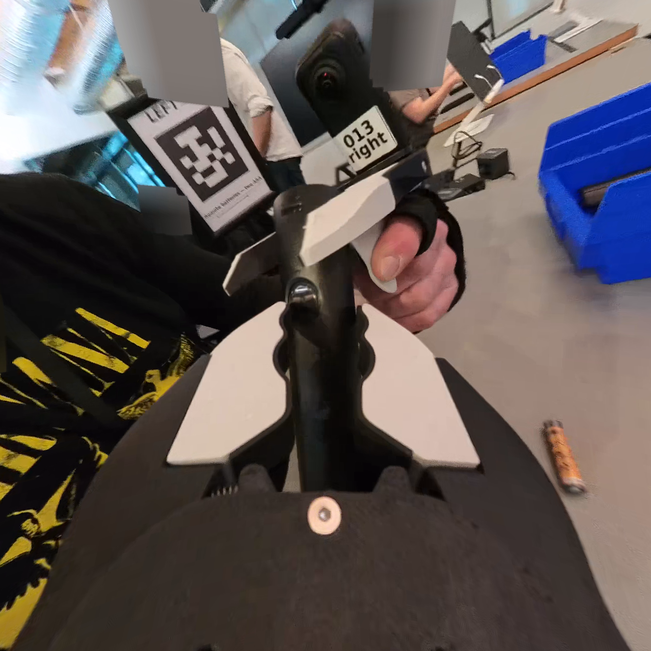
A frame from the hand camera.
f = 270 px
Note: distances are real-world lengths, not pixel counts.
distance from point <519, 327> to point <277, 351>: 266 millimeters
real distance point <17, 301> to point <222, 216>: 547 millimeters
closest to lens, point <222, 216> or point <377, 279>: Point <377, 279>
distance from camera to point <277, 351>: 96 millimeters
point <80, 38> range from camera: 3057 millimeters
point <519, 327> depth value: 265 millimeters
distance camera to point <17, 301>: 241 millimeters
